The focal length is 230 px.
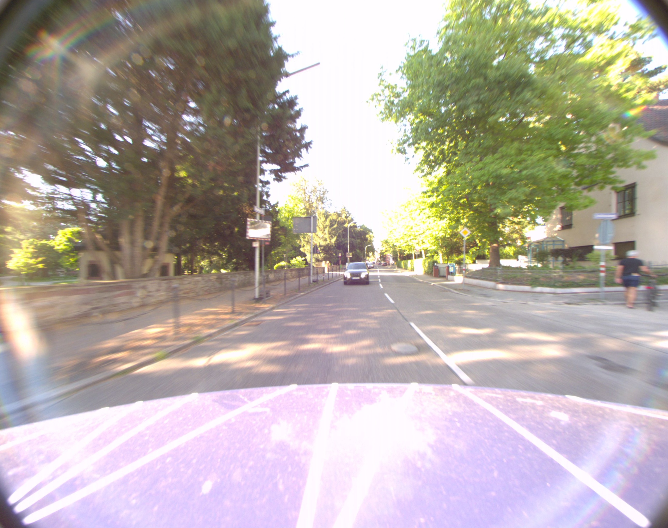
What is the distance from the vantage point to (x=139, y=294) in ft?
24.9

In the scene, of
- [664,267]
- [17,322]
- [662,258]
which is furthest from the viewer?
[662,258]

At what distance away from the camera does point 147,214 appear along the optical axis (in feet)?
28.7

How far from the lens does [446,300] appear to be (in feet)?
32.5

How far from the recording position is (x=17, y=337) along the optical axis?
16.5ft

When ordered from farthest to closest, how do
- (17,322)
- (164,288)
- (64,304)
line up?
(164,288) → (64,304) → (17,322)

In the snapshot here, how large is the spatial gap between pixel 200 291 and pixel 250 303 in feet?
8.60

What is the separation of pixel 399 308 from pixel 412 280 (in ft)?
46.0

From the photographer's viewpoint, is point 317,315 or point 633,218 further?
point 633,218

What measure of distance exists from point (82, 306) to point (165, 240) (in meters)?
3.90

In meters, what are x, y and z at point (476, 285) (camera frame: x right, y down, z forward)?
(8.66, 1.17, 14.36)

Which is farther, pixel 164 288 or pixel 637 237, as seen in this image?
pixel 637 237

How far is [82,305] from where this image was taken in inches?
242

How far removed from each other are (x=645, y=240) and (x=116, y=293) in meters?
23.5

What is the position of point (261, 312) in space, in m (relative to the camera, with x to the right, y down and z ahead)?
(-2.45, 1.53, 7.80)

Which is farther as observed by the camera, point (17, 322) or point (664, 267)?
point (664, 267)

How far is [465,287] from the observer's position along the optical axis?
1447cm

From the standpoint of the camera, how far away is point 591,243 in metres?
15.7

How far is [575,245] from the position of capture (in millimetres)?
16989

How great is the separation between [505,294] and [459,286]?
3.80 metres

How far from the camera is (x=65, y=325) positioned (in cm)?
582

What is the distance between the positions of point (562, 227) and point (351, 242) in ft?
136

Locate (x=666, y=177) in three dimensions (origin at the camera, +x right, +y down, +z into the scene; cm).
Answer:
(1611, -432, 1141)
